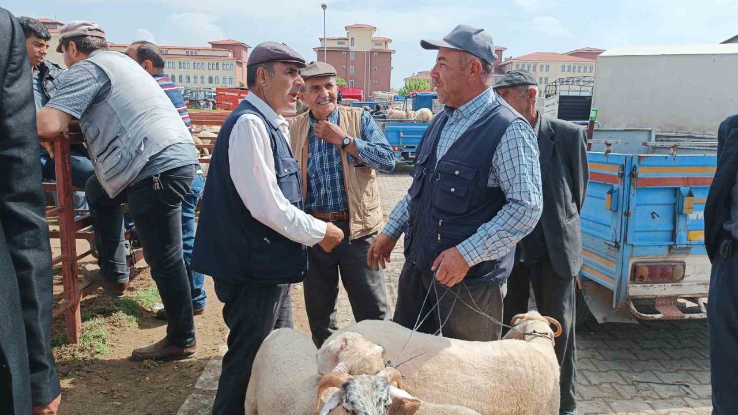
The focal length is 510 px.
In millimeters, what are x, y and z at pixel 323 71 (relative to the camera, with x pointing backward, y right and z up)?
(-3857, -343, 1028)

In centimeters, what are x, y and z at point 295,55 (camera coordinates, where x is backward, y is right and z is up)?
(-286, -41, 86)

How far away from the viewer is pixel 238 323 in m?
2.84

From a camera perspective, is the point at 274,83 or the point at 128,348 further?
the point at 128,348

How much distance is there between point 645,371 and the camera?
4391 millimetres

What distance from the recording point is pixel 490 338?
2.83m

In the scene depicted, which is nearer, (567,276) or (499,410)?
(499,410)

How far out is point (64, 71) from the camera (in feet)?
11.6

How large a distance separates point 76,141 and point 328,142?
1898 mm

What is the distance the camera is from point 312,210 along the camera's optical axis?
12.4 feet

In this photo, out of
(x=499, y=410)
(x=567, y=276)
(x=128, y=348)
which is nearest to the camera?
(x=499, y=410)

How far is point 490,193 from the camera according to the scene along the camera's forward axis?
8.82ft

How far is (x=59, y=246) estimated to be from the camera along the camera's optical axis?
21.9ft

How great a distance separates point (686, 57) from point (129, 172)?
11491mm

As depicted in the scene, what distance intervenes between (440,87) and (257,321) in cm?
166

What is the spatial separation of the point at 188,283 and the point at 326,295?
1.03 meters

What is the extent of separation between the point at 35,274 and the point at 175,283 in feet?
7.60

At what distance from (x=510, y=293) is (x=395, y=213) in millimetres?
1223

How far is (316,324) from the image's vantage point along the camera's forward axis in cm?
389

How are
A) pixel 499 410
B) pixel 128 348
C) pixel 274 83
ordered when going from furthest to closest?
1. pixel 128 348
2. pixel 274 83
3. pixel 499 410

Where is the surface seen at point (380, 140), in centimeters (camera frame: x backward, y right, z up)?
(-396, 9, 52)

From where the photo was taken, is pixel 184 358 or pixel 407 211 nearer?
pixel 407 211

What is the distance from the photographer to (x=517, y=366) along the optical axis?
8.20 ft
